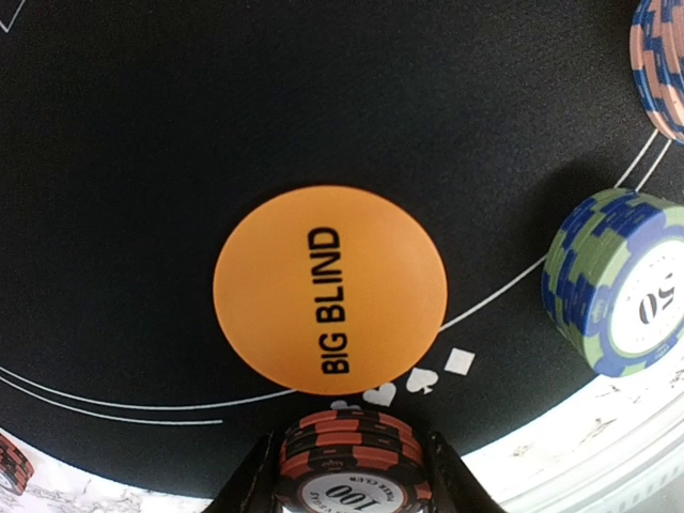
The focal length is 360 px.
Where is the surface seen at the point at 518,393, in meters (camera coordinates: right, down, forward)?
(0.048, 0.037, 0.090)

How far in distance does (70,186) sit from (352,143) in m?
0.065

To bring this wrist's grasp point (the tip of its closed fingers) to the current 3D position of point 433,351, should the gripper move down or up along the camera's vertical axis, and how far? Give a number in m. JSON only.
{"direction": "up", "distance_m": 0.032}

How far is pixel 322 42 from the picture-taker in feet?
0.184

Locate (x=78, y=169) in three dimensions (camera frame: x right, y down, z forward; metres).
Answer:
(-0.061, -0.021, 0.063)

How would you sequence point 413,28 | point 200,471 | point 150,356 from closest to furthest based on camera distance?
1. point 413,28
2. point 150,356
3. point 200,471

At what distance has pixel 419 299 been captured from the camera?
0.072 meters

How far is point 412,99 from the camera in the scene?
0.060 meters

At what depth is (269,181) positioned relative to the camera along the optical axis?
0.066 m

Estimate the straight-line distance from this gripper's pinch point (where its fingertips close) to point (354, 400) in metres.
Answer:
0.019

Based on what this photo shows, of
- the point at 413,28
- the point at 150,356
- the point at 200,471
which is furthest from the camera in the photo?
the point at 200,471

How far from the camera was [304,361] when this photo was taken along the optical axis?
0.257 ft

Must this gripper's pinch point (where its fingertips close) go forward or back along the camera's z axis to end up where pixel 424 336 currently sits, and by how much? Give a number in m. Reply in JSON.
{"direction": "back", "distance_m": 0.017}

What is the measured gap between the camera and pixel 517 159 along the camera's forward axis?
0.211 ft

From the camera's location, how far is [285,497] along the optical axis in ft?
0.249

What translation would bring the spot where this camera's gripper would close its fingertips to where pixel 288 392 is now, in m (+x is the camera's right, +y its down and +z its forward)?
(-0.016, -0.020, -0.006)

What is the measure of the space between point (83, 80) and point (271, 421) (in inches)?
3.81

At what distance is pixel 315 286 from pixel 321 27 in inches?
1.95

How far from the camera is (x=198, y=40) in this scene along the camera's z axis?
5.5cm

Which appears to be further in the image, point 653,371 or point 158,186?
point 653,371

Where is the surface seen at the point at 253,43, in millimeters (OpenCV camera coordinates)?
(-17, -40, 56)

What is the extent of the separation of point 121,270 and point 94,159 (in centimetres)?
2.6

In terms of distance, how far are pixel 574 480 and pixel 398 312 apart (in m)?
0.135

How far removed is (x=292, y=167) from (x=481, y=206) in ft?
0.124

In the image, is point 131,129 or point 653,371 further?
point 653,371

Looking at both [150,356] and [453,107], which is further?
[150,356]

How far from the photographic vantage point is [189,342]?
3.18 inches
